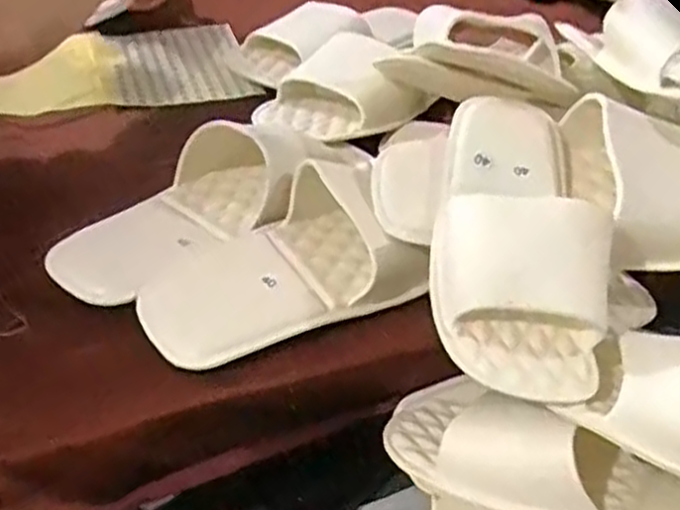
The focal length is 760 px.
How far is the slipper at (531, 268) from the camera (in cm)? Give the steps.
Edge pixels: (529, 104), (516, 397)
Physical span across the line of sight ≈ 17.7 cm
Span in pixels = √((529 − 516)² + (397 − 104)²) = 293 px
Distance from the camera = focal length × physical span / span in pixels = 760 × 17.7 / 293 = 45.9 cm
